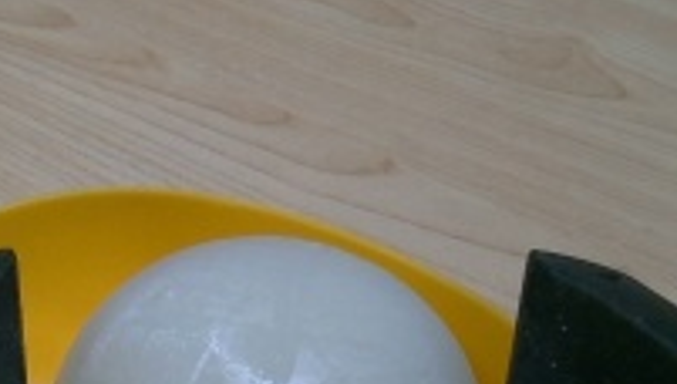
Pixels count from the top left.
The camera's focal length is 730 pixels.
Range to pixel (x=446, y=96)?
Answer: 23.2 centimetres
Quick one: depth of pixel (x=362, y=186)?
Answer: 20.8 centimetres
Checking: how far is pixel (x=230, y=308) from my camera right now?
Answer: 10.2 centimetres
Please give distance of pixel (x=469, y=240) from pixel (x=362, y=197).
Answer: 3.0 centimetres
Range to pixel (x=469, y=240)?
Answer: 20.0 centimetres
